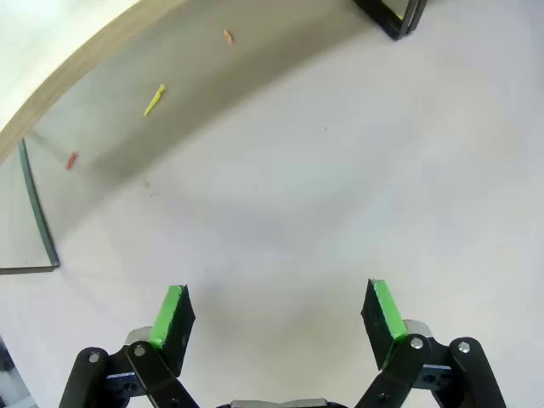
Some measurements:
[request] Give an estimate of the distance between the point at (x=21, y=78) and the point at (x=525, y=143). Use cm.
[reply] 37 centimetres.
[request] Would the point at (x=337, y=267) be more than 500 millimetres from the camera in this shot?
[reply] No.
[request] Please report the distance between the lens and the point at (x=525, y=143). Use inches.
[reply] 8 inches.
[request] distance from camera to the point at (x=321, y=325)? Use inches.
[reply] 9 inches.
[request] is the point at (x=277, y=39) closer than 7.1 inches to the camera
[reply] No.
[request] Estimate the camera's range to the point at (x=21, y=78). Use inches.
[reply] 4 inches.
